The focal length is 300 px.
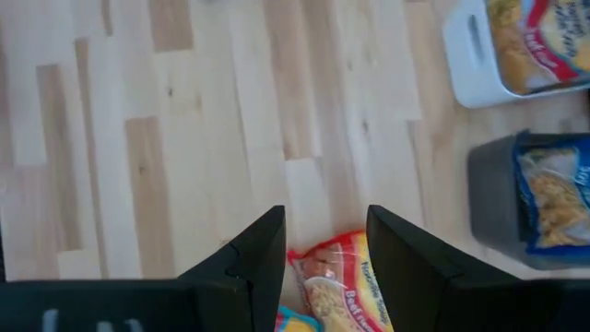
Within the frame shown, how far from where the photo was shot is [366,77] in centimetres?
36.8

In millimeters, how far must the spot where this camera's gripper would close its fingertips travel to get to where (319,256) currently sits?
233

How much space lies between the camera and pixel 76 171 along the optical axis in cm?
33.8

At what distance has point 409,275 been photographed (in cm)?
7.2

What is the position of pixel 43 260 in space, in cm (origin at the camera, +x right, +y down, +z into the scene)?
(-28.5, 10.3, 33.2)

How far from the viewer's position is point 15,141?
1.097ft

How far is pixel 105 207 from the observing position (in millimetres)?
339

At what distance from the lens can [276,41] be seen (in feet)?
1.188

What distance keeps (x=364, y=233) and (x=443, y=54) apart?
0.247 meters

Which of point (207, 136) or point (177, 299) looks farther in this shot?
point (207, 136)

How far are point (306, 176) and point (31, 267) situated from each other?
32.4 cm

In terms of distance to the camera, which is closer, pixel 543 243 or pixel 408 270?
pixel 408 270

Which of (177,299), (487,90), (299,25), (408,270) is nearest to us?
(177,299)

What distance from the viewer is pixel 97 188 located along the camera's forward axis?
1.112 feet

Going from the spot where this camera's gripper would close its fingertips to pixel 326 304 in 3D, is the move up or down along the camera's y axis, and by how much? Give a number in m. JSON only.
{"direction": "down", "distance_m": 0.126}

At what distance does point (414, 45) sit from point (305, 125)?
172 mm

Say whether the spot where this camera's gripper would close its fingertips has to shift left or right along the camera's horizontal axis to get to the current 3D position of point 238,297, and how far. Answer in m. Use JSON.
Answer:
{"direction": "left", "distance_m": 0.021}

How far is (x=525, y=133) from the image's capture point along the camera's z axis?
30.8cm

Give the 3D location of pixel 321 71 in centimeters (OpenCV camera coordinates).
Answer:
(2.8, -11.8, 36.4)

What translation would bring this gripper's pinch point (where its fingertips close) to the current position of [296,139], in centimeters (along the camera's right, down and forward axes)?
(-1.2, -5.3, 24.8)

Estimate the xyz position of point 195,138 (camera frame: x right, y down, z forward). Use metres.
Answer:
(-0.119, -0.035, 0.349)

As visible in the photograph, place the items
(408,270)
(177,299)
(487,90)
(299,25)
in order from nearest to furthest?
1. (177,299)
2. (408,270)
3. (487,90)
4. (299,25)

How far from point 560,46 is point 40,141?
0.571 m

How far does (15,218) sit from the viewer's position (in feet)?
1.088

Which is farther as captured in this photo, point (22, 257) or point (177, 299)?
point (22, 257)

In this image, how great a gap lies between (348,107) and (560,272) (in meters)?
0.328

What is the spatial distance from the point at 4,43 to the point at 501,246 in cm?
59.3
